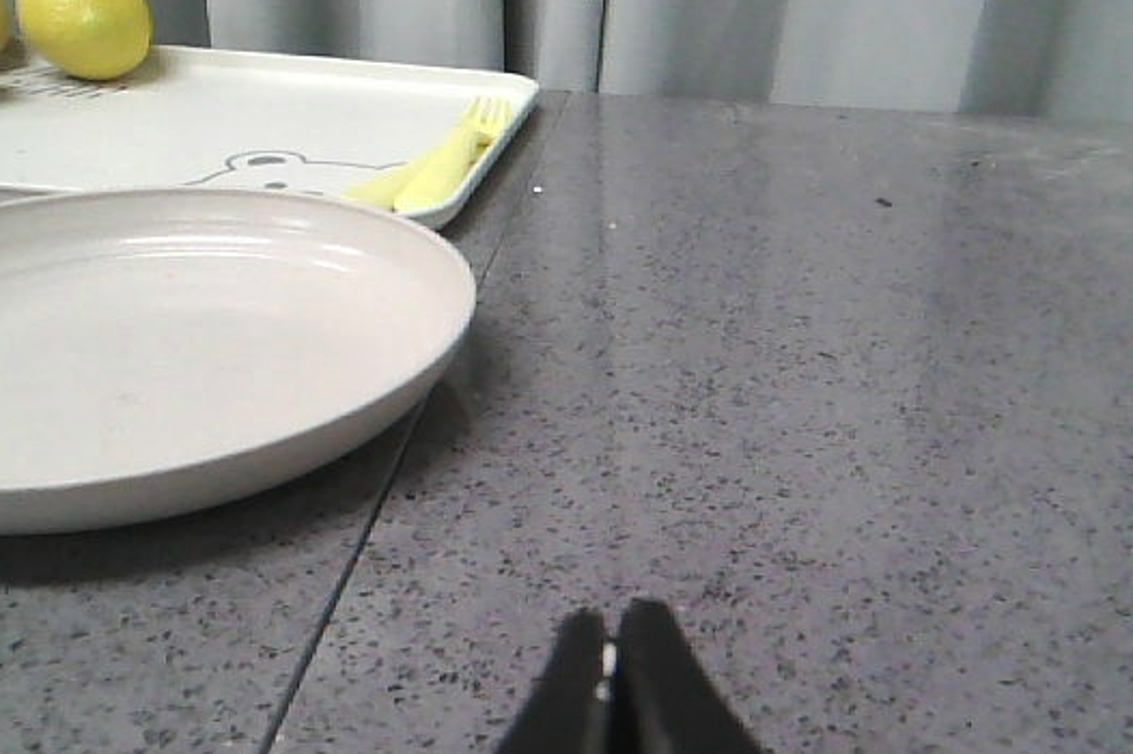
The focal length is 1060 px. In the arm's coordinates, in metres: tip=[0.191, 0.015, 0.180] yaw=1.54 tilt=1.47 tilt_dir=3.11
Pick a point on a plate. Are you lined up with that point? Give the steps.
Plate: pixel (149, 352)
Spot straight below the gripper: below the picture
Error right in the picture ≈ -0.145 m
Error up in the picture ≈ 0.207 m
Picture right, in the arm's axes = (cos(yaw), sin(yaw)) = (cos(1.54), sin(1.54)) = (0.031, 1.000)
Picture up, in the arm's axes = (-sin(yaw), cos(yaw)) = (-1.000, 0.031)
Move = error right × picture right + error up × picture up = -0.145 × (0.031, 1.000) + 0.207 × (-1.000, 0.031) = (-0.211, -0.139) m
Goal = tip + move = (0.191, 0.015) + (-0.211, -0.139) = (-0.020, -0.124) m
Length of the move = √((-0.211)² + (-0.139)²) = 0.253 m
Lined up (within 0.02 m)? 0.253 ≥ 0.02, so no
